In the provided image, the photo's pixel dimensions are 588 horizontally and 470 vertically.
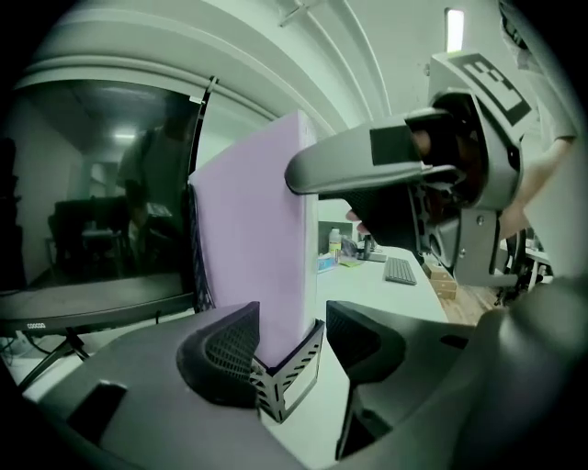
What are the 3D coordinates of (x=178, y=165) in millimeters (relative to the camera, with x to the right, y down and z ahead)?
(-178, -107, 163)

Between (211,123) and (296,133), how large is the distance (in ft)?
2.461

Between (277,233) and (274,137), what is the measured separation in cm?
9.3

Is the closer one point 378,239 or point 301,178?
point 301,178

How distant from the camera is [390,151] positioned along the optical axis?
0.201 feet

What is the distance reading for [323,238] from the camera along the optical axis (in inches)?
31.72

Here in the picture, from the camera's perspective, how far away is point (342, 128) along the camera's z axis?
46.35 inches

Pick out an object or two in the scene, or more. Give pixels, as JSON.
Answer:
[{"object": "black perforated file holder", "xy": [291, 386]}]

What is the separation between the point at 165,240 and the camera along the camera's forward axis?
16.3cm

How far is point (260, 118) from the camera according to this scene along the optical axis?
0.737 m

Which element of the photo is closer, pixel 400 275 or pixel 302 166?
pixel 302 166

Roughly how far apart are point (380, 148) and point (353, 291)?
49.3 cm

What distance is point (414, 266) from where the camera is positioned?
25.63 inches

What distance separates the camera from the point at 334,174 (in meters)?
0.083

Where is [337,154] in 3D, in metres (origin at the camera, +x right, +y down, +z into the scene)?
(0.027, -0.051, 0.079)

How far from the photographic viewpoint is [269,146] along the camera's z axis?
0.116m

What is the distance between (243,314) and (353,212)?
12.9 centimetres

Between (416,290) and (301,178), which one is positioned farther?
(416,290)
